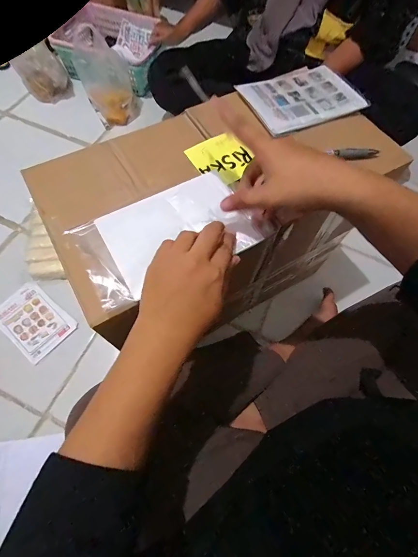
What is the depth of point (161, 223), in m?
0.306
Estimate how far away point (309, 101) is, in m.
0.407
